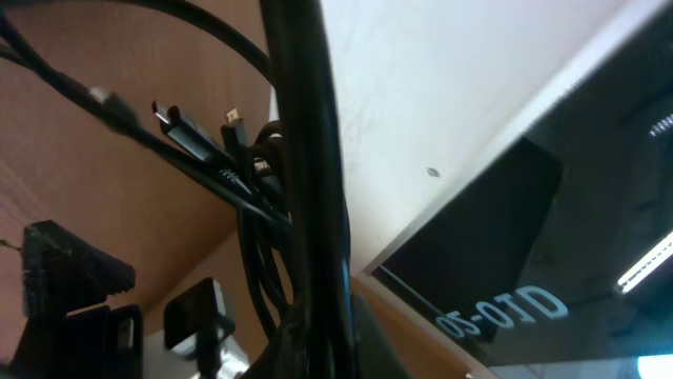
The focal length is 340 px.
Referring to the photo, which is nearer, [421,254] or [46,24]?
[46,24]

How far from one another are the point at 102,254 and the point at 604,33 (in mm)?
460

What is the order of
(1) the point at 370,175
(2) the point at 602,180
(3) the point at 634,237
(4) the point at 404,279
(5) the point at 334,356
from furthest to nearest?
(4) the point at 404,279 > (1) the point at 370,175 > (3) the point at 634,237 > (2) the point at 602,180 > (5) the point at 334,356

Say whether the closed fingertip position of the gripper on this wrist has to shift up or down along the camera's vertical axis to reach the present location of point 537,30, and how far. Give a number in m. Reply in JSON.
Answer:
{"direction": "up", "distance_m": 0.193}

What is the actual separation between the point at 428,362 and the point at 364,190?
573mm

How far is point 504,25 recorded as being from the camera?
1.153ft

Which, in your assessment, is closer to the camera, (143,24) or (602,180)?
(143,24)

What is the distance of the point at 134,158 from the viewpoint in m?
0.459

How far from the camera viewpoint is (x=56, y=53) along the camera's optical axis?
29.5 cm

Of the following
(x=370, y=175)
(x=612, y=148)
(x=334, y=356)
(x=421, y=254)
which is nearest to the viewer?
(x=334, y=356)

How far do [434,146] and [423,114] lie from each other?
5.7 centimetres

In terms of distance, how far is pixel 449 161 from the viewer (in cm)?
51.5

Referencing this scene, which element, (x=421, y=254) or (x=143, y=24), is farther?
(x=421, y=254)

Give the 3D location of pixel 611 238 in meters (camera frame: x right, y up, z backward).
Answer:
(0.385, -0.068, -0.474)

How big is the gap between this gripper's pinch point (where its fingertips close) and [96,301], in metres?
0.240

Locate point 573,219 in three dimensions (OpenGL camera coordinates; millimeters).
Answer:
(341, -42, -488)

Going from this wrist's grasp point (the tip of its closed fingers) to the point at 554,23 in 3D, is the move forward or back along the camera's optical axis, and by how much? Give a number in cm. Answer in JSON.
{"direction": "forward", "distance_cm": 23.0}

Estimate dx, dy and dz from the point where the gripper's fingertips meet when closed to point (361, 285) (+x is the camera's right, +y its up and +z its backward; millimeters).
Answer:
(71, -248, -912)

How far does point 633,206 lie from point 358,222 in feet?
1.629

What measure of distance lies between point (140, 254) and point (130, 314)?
1.425 ft

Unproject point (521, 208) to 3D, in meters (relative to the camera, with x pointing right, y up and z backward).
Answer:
(0.284, -0.029, -0.525)

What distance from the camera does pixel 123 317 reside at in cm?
25.0

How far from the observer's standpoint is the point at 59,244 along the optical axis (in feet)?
0.719

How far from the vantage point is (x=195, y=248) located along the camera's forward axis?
0.835 m

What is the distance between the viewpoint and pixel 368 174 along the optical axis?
0.650 meters

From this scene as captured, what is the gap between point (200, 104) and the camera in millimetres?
504

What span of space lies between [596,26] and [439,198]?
32.9 cm
